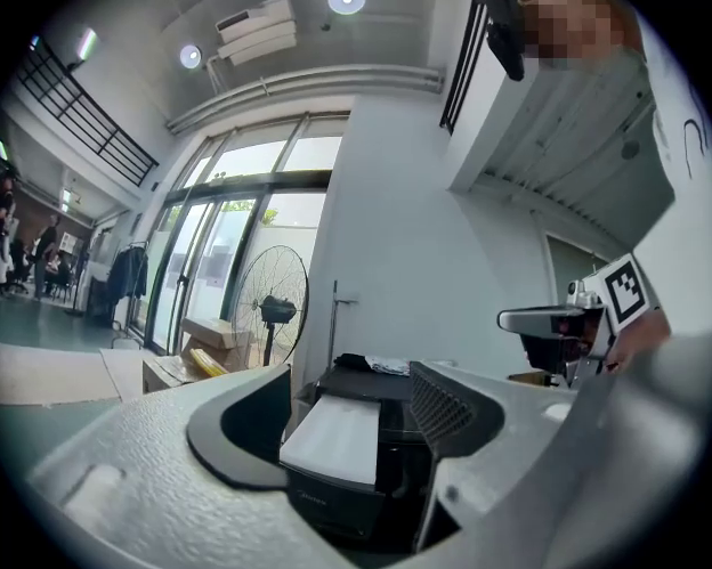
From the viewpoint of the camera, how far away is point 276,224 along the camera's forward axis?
77.93 inches

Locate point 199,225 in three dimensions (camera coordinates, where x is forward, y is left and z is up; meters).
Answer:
(2.076, 2.475, 0.922)

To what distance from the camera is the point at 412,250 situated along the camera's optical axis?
4.467 feet

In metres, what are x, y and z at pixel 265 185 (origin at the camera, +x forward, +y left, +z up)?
(2.038, 1.267, 1.381)

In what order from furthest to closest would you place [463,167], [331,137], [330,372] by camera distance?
[331,137] > [463,167] > [330,372]

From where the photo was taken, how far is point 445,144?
1.66 meters

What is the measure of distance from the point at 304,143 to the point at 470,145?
269.4cm

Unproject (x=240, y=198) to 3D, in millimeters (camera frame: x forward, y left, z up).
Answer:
(2131, 1734, 1273)

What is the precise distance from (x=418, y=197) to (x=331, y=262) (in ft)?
3.37

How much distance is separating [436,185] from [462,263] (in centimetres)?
86.3

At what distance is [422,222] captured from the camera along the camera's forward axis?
4.636 feet

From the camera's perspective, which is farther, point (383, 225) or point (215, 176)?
point (215, 176)

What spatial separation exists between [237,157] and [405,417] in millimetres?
4343

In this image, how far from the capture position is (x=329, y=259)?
54.65 inches

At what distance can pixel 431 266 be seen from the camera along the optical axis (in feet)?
4.33

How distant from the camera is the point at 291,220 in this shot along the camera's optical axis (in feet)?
6.45

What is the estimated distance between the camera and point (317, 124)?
257.7cm

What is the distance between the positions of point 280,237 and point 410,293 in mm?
1592

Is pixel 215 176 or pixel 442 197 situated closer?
pixel 442 197

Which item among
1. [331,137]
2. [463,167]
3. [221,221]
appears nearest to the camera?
[463,167]

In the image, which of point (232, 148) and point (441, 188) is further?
point (232, 148)

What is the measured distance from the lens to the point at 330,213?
4.900 feet

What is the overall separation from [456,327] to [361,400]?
1058 millimetres
